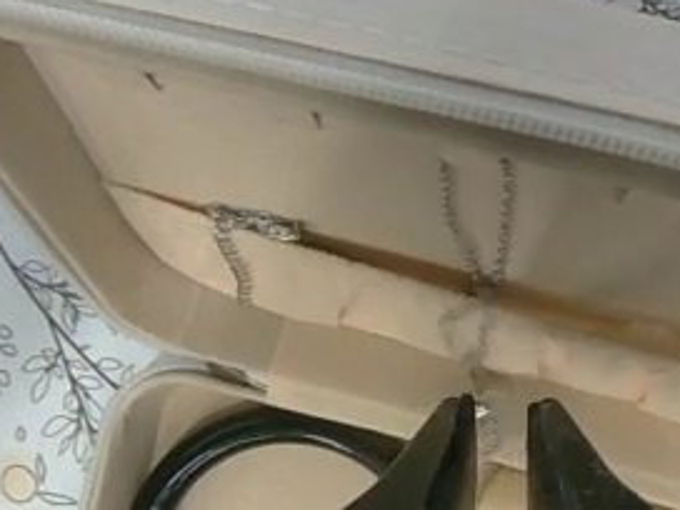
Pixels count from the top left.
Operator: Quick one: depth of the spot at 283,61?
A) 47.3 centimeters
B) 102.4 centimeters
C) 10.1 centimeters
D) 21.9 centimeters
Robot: C) 10.1 centimeters
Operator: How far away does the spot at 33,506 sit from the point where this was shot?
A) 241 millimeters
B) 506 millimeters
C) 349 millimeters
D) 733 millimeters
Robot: A) 241 millimeters
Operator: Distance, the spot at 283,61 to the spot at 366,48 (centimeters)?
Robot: 0.8 centimeters
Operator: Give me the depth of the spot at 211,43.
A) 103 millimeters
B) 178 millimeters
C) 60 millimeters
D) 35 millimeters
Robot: A) 103 millimeters
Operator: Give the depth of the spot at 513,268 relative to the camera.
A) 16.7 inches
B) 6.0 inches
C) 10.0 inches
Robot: B) 6.0 inches
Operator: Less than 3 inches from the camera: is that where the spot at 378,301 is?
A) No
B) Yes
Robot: A) No
